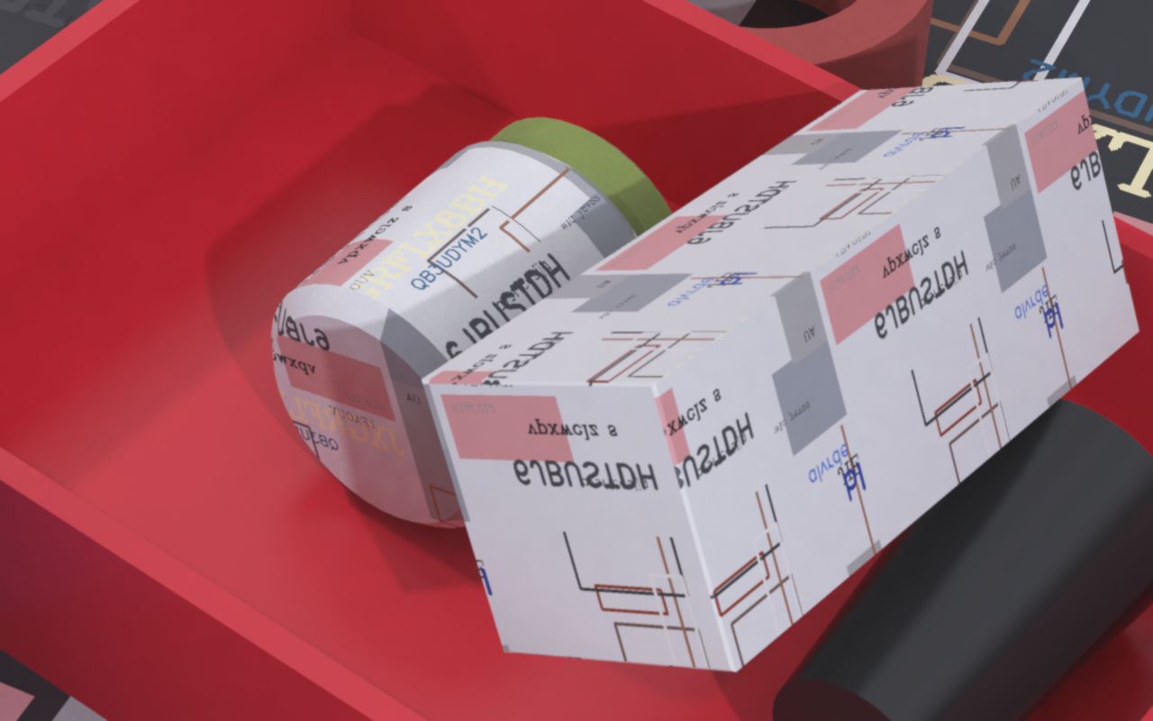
The box @ [783, 373] sits 0.768 m from the camera.
The box @ [783, 373] and the jar @ [444, 298] sit about 0.128 m from each other.
Along the camera's viewing axis, the point at [913, 81] is 1.026 m out.
A straight line from the point at [86, 16] to the point at [913, 81] would be 0.259 m long.
Measured point to point, the point at [851, 579] and the point at [829, 585] are 0.121 m apart.
The camera's distance to the jar @ [444, 298] comes out to 0.863 m.
From the viewpoint of this photo, the point at [783, 33] is 0.993 m away.
